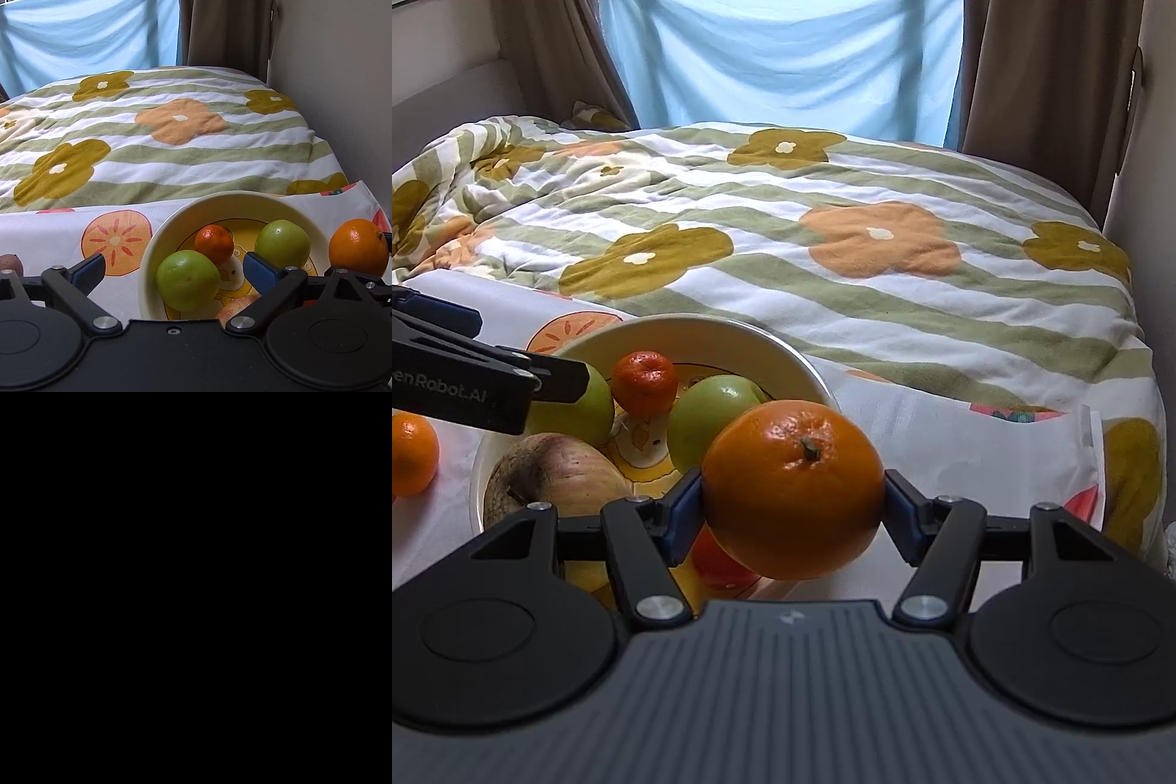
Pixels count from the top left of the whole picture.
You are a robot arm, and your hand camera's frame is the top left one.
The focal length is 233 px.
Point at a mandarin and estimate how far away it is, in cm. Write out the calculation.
Pixel: (214, 244)
Opposite edges: (199, 230), (232, 254)
Size in the image = sqrt((232 - 199)**2 + (254 - 230)**2) = 41 px
Physical size ~ 3.8 cm
Distance from the camera = focal length * physical size / size in the image = 233 * 3.8 / 41 = 21.6 cm
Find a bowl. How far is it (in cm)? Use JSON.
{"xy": [241, 202], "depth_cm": 24.4}
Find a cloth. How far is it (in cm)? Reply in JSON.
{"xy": [47, 236], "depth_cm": 24.8}
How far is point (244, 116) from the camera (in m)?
0.743
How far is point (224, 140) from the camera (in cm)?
65.8
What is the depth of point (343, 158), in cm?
73.4
